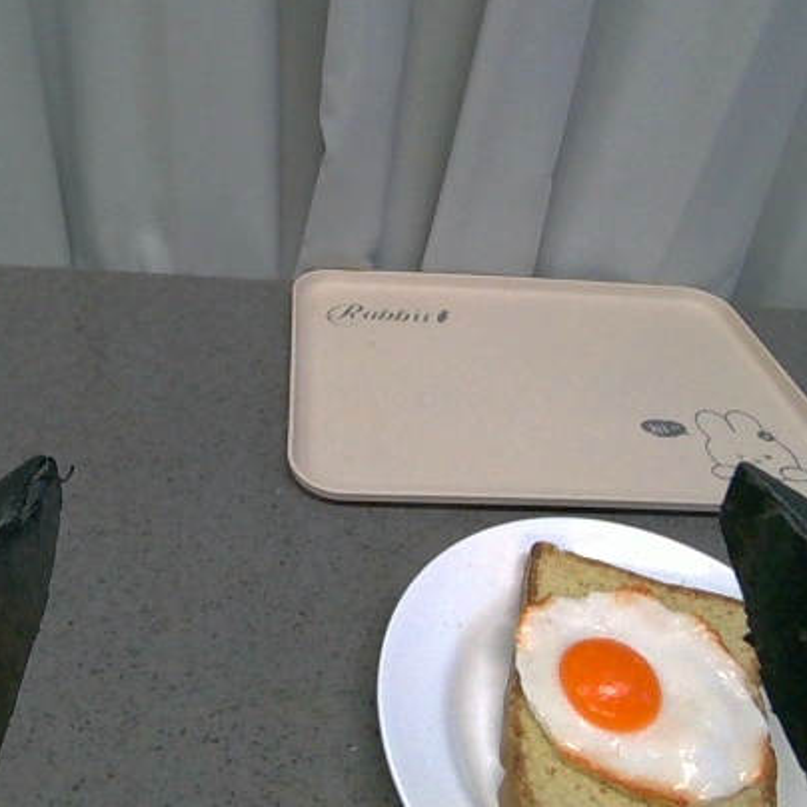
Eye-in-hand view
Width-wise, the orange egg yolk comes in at 4.1 cm.
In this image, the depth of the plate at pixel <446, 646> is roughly 37.7 cm.
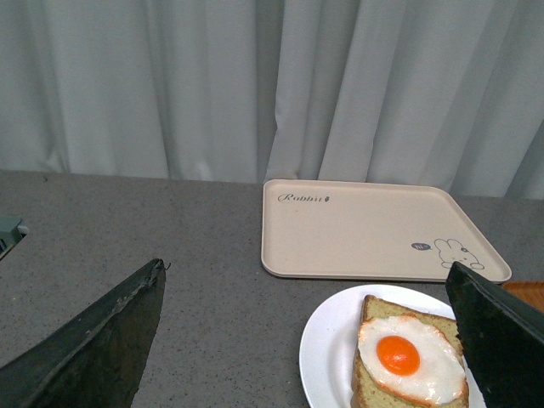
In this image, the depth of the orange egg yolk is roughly 34.7 cm.
